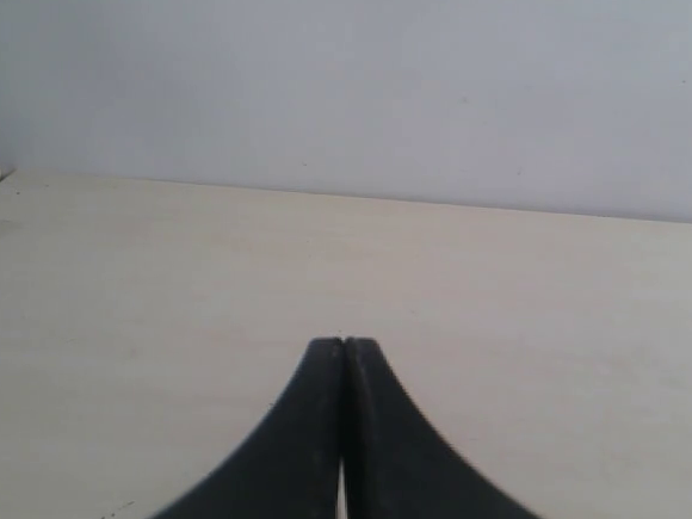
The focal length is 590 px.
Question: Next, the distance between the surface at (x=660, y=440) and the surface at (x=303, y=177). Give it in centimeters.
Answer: 44.9 cm.

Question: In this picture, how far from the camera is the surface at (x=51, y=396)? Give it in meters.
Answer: 0.394 m.

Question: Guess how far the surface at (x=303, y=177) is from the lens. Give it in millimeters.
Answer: 698 mm.

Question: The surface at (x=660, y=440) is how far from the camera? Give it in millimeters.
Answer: 405 mm.

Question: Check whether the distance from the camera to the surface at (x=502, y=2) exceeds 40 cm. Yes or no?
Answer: Yes.

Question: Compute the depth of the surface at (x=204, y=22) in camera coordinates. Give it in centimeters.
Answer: 59.6 cm.

